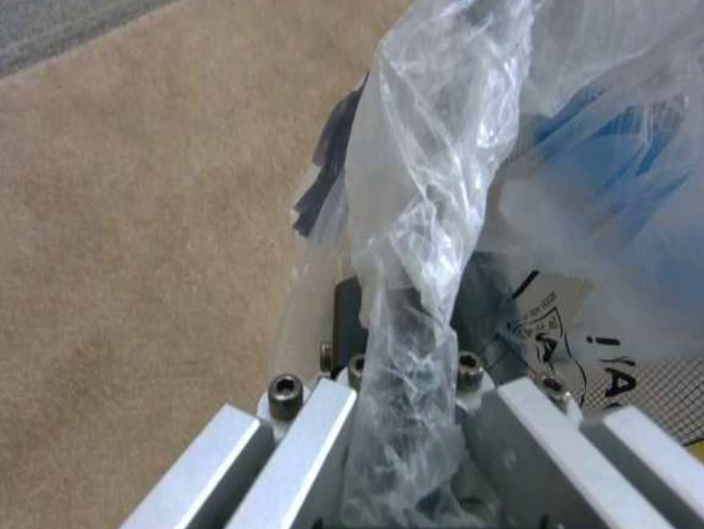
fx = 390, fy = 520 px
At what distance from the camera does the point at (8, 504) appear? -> Depth: 0.381 m.
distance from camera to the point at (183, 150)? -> Somewhere near 0.629 m.
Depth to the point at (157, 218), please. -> 0.567 m or so.
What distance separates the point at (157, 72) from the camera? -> Estimated at 0.657 m.
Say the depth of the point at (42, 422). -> The point at (42, 422) sits about 0.416 m away.
